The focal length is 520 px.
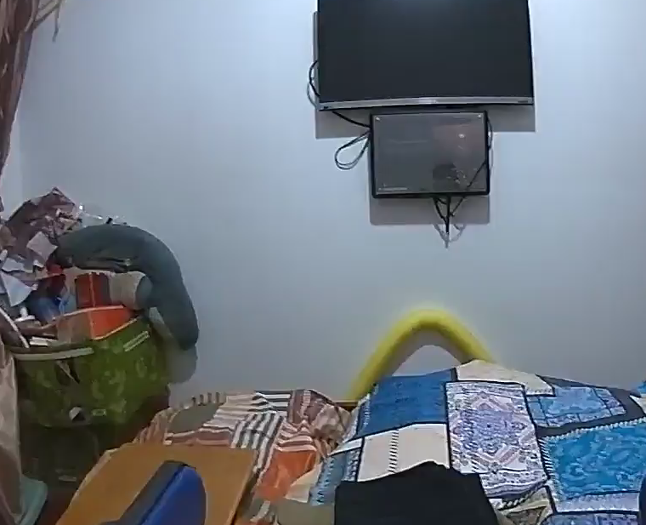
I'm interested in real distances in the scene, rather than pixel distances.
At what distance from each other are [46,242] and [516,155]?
5.688ft

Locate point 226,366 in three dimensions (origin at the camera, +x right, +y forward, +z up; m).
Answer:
(-0.379, 1.969, -0.389)

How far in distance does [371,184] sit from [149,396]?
1.084 m

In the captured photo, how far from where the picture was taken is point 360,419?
1099 millimetres

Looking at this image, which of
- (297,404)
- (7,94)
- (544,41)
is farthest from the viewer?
(7,94)

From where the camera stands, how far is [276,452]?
3.764 ft

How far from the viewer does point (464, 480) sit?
72.1 centimetres

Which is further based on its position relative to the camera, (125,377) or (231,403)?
(125,377)

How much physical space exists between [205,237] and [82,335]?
0.584m

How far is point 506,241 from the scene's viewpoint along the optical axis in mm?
1743

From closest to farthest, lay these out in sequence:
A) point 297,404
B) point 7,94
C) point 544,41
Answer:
point 297,404 → point 544,41 → point 7,94

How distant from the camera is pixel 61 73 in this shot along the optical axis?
6.382 feet

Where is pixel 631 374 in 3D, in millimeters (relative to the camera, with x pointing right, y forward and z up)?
(1180, 1727, -421)

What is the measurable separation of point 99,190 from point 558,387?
179.0 centimetres

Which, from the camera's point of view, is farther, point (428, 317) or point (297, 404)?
point (428, 317)

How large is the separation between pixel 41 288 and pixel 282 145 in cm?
102.1

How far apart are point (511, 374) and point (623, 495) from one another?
48.6cm

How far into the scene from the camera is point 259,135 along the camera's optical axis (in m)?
1.835

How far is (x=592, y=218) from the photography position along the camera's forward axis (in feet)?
5.504

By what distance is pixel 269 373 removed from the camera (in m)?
1.946

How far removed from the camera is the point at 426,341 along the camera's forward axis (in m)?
1.819

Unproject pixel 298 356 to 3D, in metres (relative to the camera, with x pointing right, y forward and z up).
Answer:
(-0.094, 1.919, -0.346)

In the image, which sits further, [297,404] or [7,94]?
[7,94]
